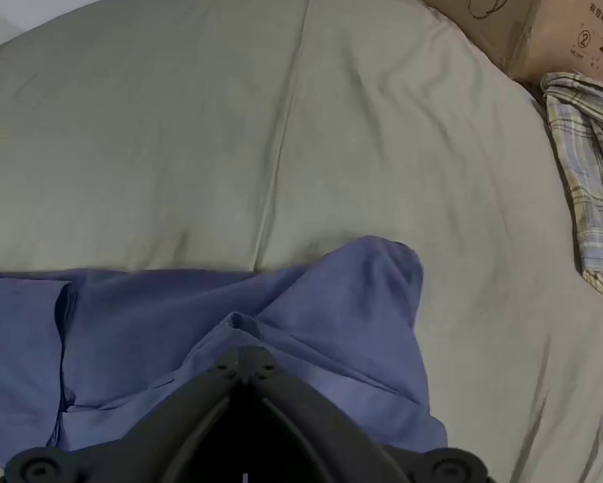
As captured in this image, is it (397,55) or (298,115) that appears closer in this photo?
(298,115)

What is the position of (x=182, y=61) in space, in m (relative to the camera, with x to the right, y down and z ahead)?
(-0.153, -0.244, 0.332)

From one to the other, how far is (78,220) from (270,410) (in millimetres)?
238

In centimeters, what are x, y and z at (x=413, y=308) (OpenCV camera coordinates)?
(7.5, 4.4, 18.9)

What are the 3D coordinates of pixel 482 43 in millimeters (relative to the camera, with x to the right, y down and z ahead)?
(381, -374, 444)

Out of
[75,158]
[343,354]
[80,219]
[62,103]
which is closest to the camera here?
[343,354]

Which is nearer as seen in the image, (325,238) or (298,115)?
(325,238)

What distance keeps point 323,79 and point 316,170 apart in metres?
0.149

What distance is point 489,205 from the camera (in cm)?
25.1

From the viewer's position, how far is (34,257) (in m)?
0.187

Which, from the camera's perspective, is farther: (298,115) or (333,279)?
(298,115)

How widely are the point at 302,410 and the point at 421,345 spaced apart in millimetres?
147

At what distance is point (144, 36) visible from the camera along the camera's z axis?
382 mm

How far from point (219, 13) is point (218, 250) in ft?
1.581

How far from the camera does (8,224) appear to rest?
0.198 m

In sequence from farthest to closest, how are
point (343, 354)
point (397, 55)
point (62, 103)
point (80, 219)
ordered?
point (397, 55), point (62, 103), point (80, 219), point (343, 354)

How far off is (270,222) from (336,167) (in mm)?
79

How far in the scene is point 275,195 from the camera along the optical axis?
23.4cm

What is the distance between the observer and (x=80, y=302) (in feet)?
0.592

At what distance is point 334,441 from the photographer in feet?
0.196

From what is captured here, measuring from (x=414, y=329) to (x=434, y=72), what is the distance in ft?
1.158

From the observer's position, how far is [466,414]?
16.9cm

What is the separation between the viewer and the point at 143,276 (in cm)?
18.9
